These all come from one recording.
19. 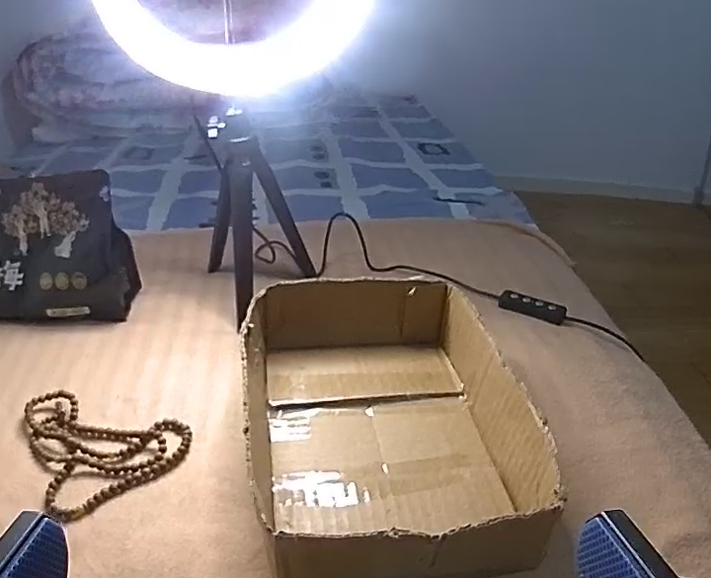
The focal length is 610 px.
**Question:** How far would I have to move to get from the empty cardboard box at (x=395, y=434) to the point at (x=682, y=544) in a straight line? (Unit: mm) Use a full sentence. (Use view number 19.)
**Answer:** Measured in 3D, the distance from the empty cardboard box at (x=395, y=434) to the point at (x=682, y=544) is 224 mm.

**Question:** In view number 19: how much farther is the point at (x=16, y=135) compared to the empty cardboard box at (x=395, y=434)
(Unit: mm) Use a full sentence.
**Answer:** The camera's distance to the point at (x=16, y=135) is greater than its distance to the empty cardboard box at (x=395, y=434) by 792 mm.

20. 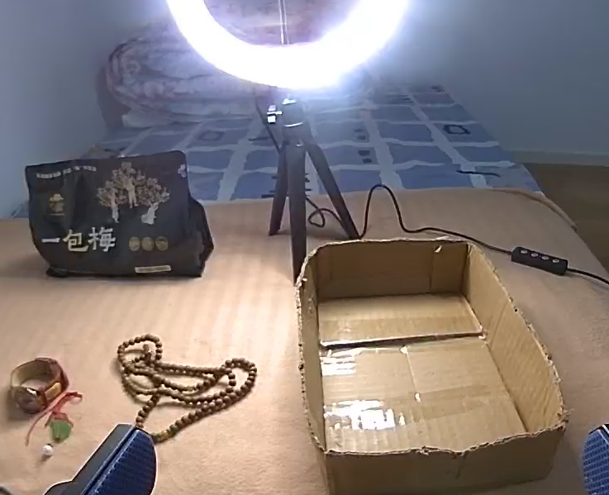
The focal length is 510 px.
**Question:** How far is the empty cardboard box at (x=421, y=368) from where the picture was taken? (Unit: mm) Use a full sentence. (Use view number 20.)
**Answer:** Along the camera's viewing axis, the empty cardboard box at (x=421, y=368) is 423 mm out.

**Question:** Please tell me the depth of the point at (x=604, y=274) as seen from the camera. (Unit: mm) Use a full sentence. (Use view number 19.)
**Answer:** The camera is separated from the point at (x=604, y=274) by 1481 mm.

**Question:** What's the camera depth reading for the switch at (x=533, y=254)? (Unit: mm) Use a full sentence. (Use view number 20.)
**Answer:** In camera coordinates, the switch at (x=533, y=254) has a depth of 568 mm.

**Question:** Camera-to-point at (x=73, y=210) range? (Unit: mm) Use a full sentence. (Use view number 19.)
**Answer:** Looking through the camera, the point at (x=73, y=210) is about 531 mm away.

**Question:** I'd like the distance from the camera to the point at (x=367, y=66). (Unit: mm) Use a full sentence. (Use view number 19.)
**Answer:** The point at (x=367, y=66) appears at a camera distance of 1736 mm.

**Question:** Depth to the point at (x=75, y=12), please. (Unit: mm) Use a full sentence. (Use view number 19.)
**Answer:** The camera sees the point at (x=75, y=12) at a depth of 1150 mm.

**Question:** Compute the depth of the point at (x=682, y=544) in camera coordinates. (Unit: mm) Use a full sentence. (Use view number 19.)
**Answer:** The point at (x=682, y=544) has a depth from the camera of 343 mm.

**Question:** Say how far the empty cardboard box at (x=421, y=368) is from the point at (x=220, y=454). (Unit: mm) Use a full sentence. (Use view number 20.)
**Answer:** The segment joining the empty cardboard box at (x=421, y=368) and the point at (x=220, y=454) has a length of 186 mm.

